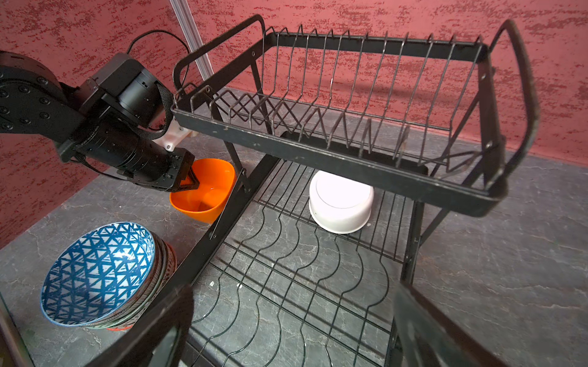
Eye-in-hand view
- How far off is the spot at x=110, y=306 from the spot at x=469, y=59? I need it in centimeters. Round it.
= 50
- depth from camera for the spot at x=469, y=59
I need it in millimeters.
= 218
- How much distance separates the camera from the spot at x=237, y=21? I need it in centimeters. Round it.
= 59
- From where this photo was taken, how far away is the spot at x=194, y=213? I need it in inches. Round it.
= 14
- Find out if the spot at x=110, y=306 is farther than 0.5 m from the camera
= no
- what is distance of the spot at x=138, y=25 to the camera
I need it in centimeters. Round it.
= 57
